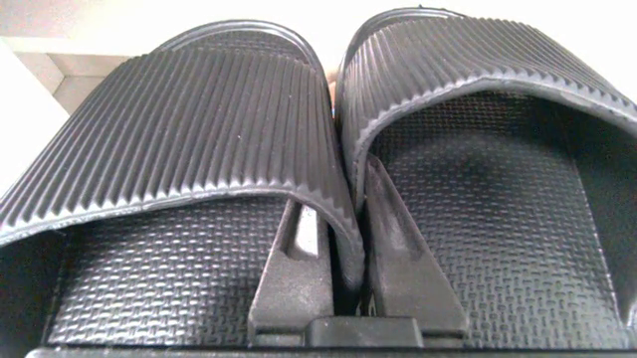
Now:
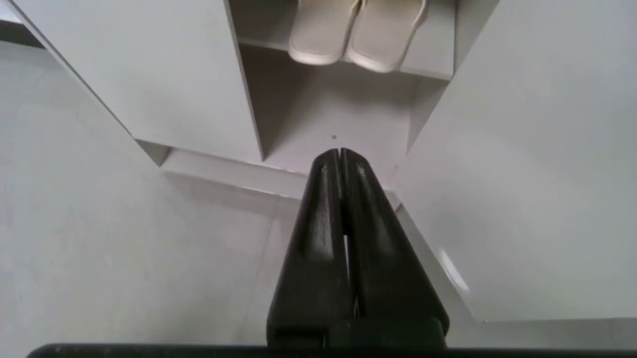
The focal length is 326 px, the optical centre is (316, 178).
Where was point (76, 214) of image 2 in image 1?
out of view
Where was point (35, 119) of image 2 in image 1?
out of view
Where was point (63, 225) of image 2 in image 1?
out of view
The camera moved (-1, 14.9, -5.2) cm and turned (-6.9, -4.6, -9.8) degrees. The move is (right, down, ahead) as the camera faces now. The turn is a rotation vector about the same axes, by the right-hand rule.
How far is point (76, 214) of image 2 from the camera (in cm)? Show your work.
Match in image 1: out of view, so can't triangulate
Depth by eye ≈ 71.8 cm
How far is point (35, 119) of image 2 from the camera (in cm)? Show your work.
Match in image 1: out of view, so can't triangulate
Depth by eye ≈ 83.3 cm
